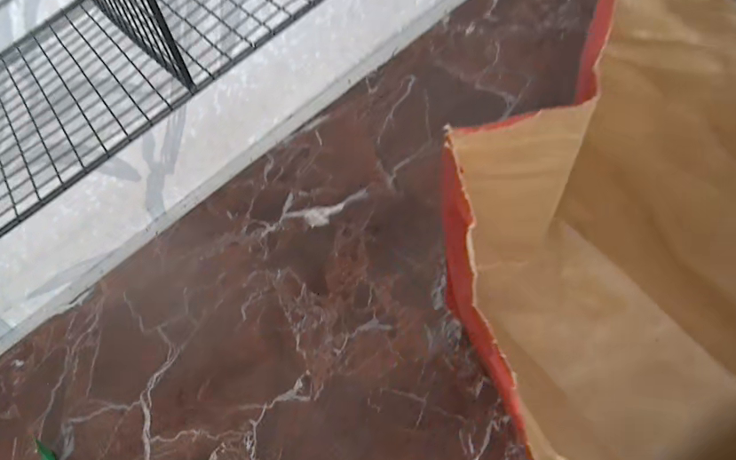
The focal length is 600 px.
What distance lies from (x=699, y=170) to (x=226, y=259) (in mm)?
383

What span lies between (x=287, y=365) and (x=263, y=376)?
0.02 m

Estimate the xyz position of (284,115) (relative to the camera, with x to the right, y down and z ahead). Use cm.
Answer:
(-9.9, -12.3, 67.9)

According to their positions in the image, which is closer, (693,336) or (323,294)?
(693,336)

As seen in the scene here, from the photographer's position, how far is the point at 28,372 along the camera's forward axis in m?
0.53

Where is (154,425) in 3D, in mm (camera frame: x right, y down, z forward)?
(-187, 160, 496)

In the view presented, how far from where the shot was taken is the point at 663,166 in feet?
1.14

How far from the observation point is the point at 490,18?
696 millimetres

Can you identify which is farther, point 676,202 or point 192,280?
point 192,280

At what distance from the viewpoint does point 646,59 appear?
30.1 centimetres

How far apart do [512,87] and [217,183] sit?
1.035 feet

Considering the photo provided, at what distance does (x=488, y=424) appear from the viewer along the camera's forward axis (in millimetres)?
482

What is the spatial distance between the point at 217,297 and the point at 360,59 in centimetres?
31.0

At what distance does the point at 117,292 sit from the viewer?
0.57 m

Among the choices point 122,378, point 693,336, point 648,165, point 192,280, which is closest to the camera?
point 648,165

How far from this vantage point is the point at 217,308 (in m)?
0.55

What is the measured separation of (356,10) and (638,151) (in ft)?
1.30

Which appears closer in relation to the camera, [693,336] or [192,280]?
[693,336]

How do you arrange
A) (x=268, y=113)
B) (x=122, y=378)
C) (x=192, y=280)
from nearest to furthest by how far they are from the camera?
(x=122, y=378) → (x=192, y=280) → (x=268, y=113)

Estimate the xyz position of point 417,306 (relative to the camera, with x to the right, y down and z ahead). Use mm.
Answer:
(36, 61, 533)

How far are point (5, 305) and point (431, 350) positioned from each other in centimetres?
42.3

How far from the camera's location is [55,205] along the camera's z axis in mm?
533

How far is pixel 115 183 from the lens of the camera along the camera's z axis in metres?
0.57
